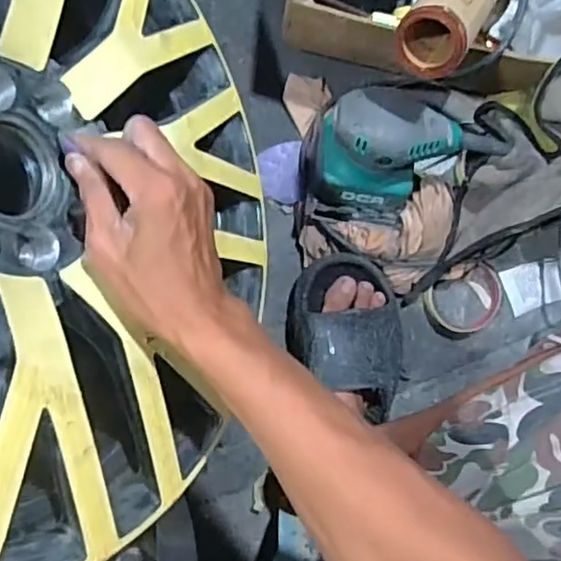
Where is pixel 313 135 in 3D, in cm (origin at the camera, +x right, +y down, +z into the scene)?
(3.6, -15.6, 66.5)

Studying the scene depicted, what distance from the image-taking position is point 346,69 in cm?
66.7

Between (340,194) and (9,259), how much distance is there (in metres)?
0.347

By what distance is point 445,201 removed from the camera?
0.642m

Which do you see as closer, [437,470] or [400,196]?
[437,470]

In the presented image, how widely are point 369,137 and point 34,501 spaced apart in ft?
1.246

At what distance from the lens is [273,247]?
699 millimetres

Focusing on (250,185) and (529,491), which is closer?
(529,491)

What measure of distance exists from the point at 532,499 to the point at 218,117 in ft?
1.197

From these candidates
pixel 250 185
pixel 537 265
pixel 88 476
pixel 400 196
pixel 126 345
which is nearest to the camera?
pixel 88 476

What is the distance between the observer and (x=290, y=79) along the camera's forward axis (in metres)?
0.669

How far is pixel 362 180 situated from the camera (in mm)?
608

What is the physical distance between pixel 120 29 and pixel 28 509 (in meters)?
0.316

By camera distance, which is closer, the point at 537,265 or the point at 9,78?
the point at 9,78

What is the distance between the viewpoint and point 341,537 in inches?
13.51

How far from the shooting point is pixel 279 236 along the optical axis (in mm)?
694

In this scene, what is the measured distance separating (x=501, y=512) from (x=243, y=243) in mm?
285

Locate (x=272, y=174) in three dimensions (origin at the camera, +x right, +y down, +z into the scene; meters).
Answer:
(-0.009, -0.116, 0.679)

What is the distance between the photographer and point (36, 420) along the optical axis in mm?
338

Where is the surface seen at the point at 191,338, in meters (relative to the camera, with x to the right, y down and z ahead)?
(-0.052, 0.033, 0.369)

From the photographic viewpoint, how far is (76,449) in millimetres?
359

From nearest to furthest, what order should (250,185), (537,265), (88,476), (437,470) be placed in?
(88,476)
(437,470)
(250,185)
(537,265)

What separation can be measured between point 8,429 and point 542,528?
0.972 ft
